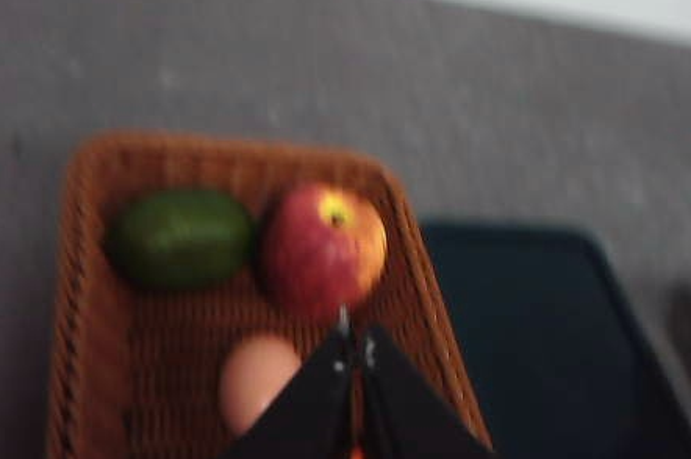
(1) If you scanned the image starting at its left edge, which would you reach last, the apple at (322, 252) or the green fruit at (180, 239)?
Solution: The apple.
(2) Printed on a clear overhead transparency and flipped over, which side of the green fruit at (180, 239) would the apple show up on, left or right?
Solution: Left.
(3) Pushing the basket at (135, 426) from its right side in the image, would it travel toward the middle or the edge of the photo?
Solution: The edge.
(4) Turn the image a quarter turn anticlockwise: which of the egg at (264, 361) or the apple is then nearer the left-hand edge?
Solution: The apple.
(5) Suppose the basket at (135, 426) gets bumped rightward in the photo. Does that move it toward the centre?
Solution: Yes.
